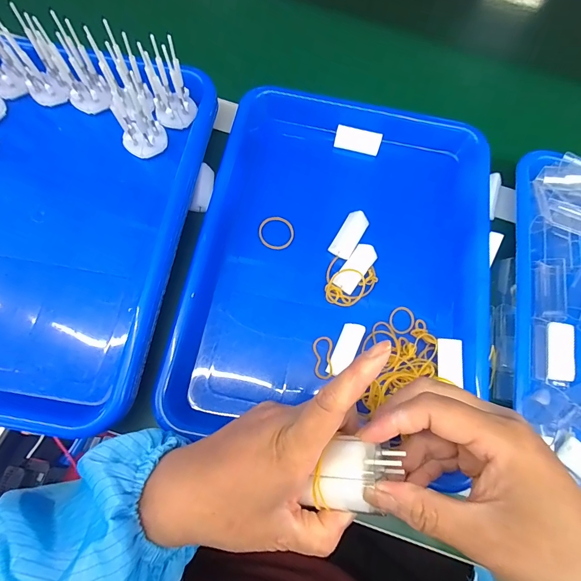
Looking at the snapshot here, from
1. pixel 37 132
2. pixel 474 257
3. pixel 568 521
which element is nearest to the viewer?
pixel 568 521

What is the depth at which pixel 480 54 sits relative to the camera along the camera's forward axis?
5.440ft

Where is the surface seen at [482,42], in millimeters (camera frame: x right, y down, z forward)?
(882, -1142, 1622)

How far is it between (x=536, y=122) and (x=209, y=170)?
1831 mm

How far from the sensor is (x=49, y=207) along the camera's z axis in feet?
1.022

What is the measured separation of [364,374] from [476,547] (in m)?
0.089

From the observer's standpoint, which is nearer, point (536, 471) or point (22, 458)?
point (536, 471)

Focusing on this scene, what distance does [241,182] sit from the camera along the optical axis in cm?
32.7

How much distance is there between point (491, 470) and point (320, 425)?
83 mm

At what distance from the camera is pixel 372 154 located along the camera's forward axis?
1.188 ft

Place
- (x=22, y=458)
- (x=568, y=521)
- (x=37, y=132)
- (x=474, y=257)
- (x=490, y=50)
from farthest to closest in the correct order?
(x=490, y=50) → (x=22, y=458) → (x=37, y=132) → (x=474, y=257) → (x=568, y=521)

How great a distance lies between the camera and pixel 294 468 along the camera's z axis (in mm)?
181

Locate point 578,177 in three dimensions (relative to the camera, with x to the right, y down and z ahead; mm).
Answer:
(276, -108, 337)

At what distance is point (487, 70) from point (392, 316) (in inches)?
75.97

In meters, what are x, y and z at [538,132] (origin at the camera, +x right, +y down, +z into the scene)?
(1.126, -0.716, 1.601)

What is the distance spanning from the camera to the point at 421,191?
1.181 feet

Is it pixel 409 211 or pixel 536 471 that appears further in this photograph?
pixel 409 211

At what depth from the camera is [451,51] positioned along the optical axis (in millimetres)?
1714

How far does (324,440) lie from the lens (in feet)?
0.593

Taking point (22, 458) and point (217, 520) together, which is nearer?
point (217, 520)

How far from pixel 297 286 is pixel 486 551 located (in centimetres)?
21.7

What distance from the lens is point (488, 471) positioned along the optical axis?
168mm

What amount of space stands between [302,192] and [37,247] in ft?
0.790
